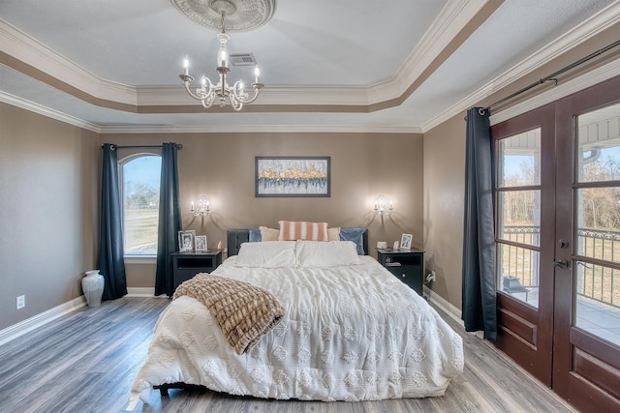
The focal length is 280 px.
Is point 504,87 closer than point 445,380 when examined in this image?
No

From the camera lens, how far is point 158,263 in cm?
392

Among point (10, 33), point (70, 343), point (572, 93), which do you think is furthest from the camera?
point (70, 343)

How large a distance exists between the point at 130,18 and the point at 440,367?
3.45 meters

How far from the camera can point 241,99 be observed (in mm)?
2223

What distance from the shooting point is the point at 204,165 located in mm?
4117

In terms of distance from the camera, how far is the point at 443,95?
2.96m

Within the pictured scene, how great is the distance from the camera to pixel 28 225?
3102mm

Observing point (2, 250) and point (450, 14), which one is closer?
point (450, 14)

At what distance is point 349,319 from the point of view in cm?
194

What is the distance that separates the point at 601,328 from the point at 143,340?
3716 mm

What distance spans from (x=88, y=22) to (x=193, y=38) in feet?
2.50

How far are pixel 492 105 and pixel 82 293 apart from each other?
5312mm

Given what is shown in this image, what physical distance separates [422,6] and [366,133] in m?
2.15

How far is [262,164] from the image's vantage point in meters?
4.10

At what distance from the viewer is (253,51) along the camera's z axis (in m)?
2.60

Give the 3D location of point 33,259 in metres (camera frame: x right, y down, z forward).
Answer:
(-3.12, 0.60, 3.14)

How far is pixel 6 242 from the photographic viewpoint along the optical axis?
9.47 ft

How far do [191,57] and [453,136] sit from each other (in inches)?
119

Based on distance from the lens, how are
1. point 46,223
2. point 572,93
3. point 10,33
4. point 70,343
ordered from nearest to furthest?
1. point 572,93
2. point 10,33
3. point 70,343
4. point 46,223

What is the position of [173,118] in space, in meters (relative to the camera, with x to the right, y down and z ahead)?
(-1.81, -1.17, 3.70)

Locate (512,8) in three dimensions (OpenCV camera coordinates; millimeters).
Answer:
(1196, -1170, 1639)

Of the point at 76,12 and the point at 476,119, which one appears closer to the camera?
the point at 76,12
